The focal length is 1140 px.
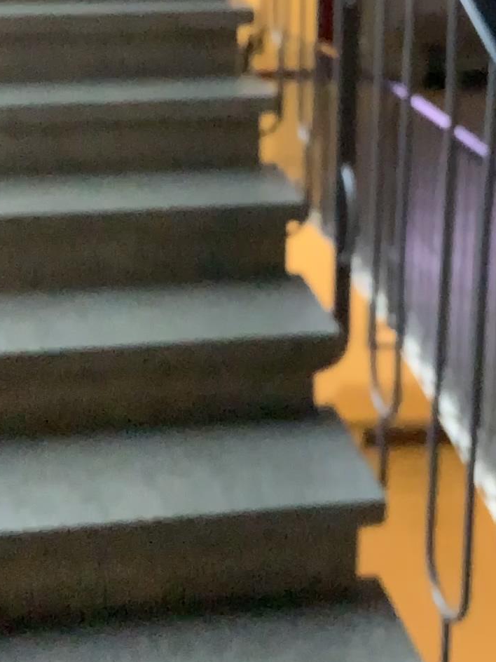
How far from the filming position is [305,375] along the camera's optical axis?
2033 millimetres

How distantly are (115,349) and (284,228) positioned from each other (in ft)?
1.55

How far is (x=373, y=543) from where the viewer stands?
1.83 m

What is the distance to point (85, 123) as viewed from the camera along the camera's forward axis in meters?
2.40

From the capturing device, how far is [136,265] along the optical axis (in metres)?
2.21

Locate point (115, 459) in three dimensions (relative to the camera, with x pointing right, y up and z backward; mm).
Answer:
(-216, -210, -1895)

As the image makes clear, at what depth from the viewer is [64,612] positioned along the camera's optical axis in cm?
178

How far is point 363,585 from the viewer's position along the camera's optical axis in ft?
6.02

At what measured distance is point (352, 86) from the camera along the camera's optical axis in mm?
1825

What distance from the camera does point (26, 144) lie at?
239cm

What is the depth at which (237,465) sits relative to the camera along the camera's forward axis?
188 cm

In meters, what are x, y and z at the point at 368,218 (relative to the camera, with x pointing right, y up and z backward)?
(0.19, 0.18, -1.84)

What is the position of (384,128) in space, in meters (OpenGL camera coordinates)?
(0.21, 0.31, -1.74)
